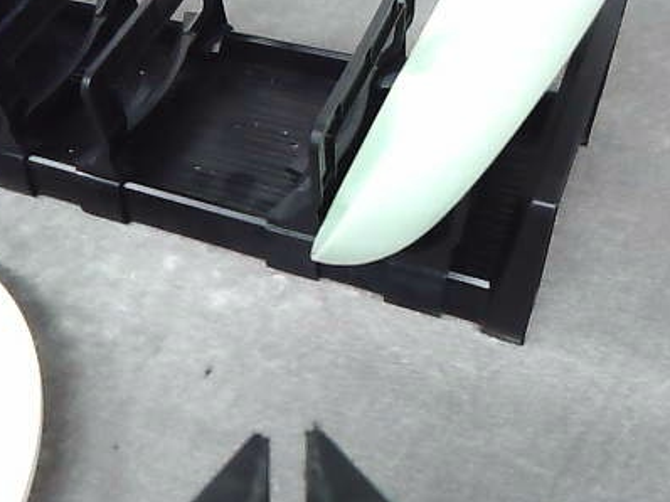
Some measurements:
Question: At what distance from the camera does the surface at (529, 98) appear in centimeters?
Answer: about 18.3 centimetres

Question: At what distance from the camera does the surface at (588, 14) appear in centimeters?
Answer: about 17.8 centimetres

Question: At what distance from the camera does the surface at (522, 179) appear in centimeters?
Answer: about 26.0 centimetres

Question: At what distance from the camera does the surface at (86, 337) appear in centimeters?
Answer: about 30.0 centimetres

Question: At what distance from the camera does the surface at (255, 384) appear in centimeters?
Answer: about 28.3 centimetres

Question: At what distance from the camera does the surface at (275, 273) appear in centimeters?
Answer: about 31.2 centimetres

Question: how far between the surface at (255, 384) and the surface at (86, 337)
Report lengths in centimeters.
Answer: about 7.4 centimetres

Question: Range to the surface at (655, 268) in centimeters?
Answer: about 30.1 centimetres

